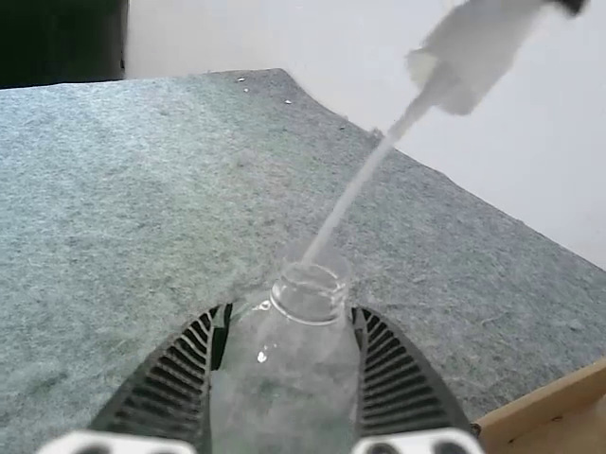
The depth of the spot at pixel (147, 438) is 7.6 cm.
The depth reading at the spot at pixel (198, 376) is 9.6 cm.
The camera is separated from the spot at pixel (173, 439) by 8.0 cm.
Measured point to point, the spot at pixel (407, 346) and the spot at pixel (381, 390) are 1.4 cm apart.
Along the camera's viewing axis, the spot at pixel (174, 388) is 9.1 cm out.
